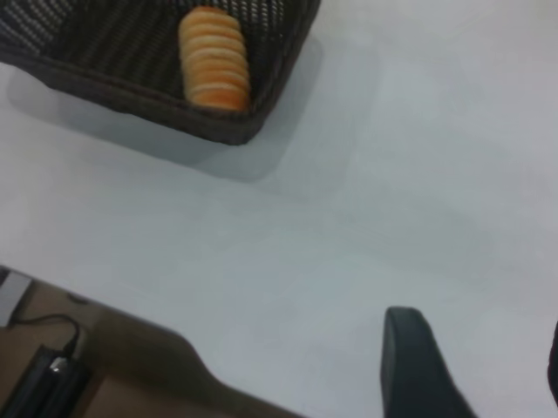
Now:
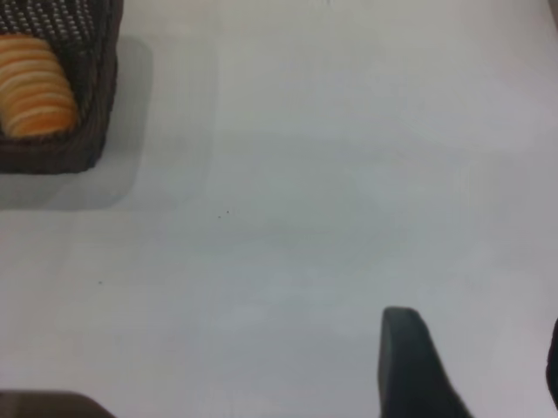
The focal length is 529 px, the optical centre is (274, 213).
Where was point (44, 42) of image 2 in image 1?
[236, 21]
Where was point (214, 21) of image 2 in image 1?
[391, 36]
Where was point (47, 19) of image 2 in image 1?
[244, 1]
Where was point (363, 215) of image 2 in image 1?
[480, 262]
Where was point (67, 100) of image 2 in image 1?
[244, 82]
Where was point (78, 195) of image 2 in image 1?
[227, 165]
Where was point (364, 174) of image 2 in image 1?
[493, 223]
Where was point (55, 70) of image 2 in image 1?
[240, 51]
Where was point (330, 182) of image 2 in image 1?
[457, 220]
